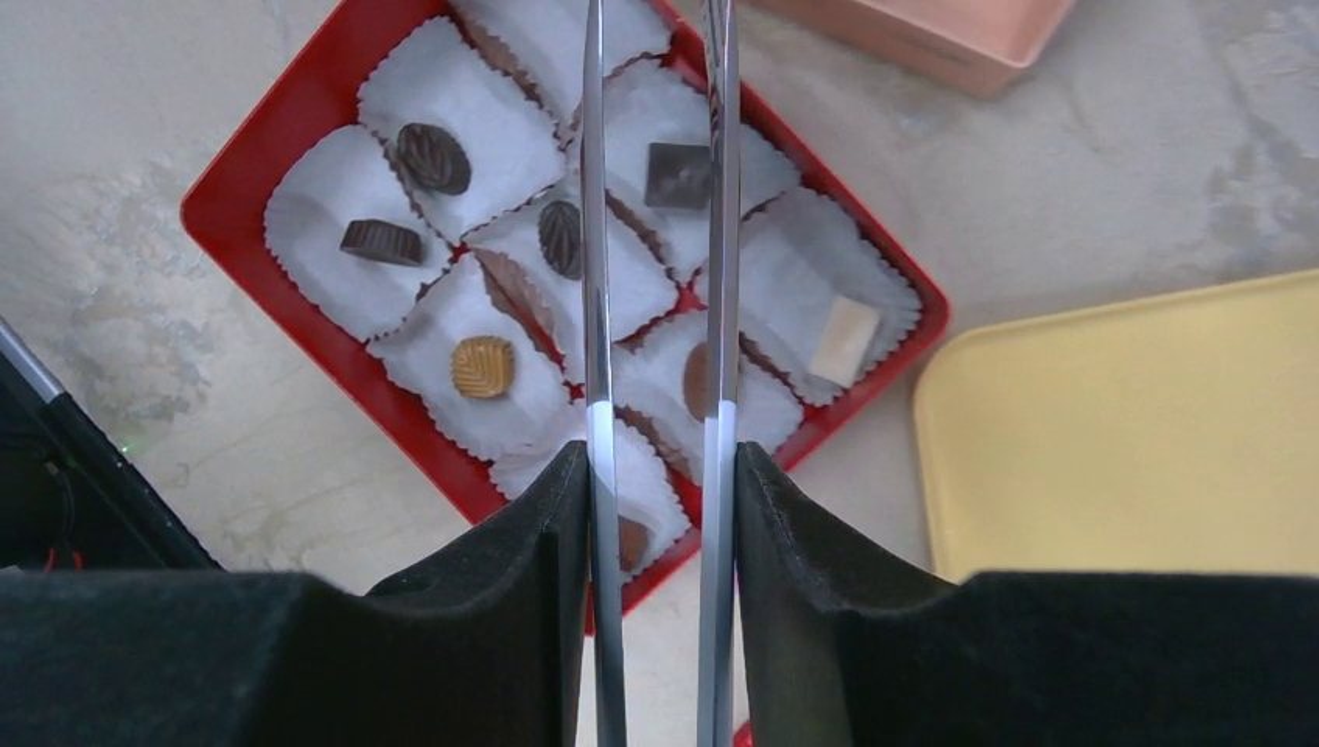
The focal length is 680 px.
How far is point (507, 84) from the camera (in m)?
0.297
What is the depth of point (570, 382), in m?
0.310
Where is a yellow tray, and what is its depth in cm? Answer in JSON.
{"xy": [1119, 419], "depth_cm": 30.0}
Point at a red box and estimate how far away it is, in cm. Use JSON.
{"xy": [308, 105], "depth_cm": 27.7}
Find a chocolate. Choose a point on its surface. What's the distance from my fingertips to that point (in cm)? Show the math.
Where the fingertips would meet: at (664, 454), depth: about 15.0 cm
Chocolate: at (428, 151), depth: about 30.1 cm
Forward = object depth - fingertip depth = 30.1 - 15.0 = 15.1 cm
Right of the fingertips: about -10.8 cm
Down from the fingertips: about -12.0 cm
Total distance = sqrt(forward^2 + right^2 + down^2) = sqrt(15.1^2 + (-10.8)^2 + (-12.0)^2) = 22.1 cm
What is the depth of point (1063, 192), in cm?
29.2
